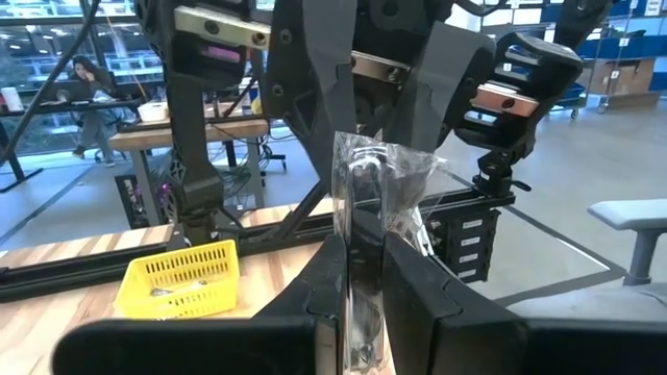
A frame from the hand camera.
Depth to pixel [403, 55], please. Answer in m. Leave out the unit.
0.15
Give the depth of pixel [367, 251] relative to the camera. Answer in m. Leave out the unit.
0.10
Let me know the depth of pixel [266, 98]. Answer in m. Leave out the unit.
0.15
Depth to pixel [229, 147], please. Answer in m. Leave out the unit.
2.92
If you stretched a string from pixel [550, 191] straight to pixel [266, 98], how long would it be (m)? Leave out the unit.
3.16
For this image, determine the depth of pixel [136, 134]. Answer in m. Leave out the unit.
1.70
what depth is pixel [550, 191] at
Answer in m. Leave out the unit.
2.75
